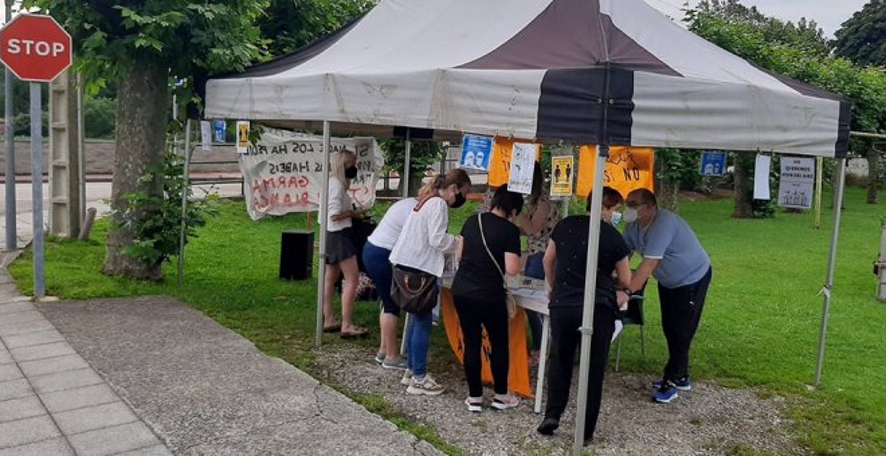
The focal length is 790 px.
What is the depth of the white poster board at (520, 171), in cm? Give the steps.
Opposite edges: (526, 143), (518, 193)
Real size: about 29.9 cm
Size in the image = sqrt((526 - 518)^2 + (193 - 143)^2) = 51 px
Distance = focal length * real size / size in the image = 790 * 29.9 / 51 = 463.2 cm
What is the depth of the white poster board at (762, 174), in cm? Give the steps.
Opposite edges: (762, 154), (761, 200)
Real size: about 30.8 cm
Size in the image = sqrt((762 - 761)^2 + (200 - 154)^2) = 46 px
Distance = focal length * real size / size in the image = 790 * 30.8 / 46 = 529.0 cm
